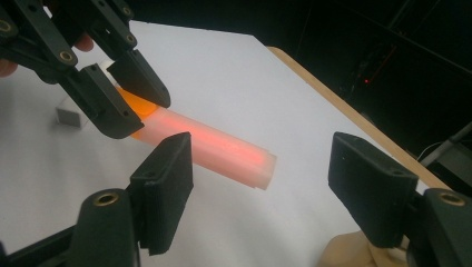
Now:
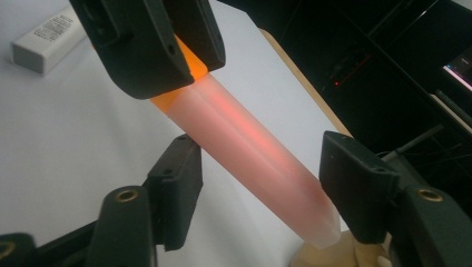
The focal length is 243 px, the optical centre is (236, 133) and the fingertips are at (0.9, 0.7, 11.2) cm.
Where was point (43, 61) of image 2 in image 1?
[79, 117]
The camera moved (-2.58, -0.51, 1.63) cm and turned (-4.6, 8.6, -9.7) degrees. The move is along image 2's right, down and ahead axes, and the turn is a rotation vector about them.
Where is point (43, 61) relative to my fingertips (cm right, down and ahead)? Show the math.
Same point in image 1: (79, 117)
Lens distortion: small
With the camera's turn undone = (79, 117) rotated by (4.6, -8.6, 9.7) degrees = (26, 61)
Disparity in x = 26 - 43 = -17 px
Pixels from centre = 26 - 236 = -210 px
Depth = (focal length * move right - pixels from centre * move ahead) / disparity = (243 * (-2.58) - (-210) * 1.63) / (-17) = (-626.94 - (-342.3)) / (-17) = -284.64 / (-17) = 16.7 cm
Right of the camera ≈ -13.4 cm
Down from the camera ≈ -5.0 cm
From the fingertips = (right, down, depth) - fingertips = (-13.4, -5.0, 16.7) - (0.9, 0.7, 11.2) = (-14.3, -5.7, 5.5) cm
If I closed now, would that point be between the fingertips? no
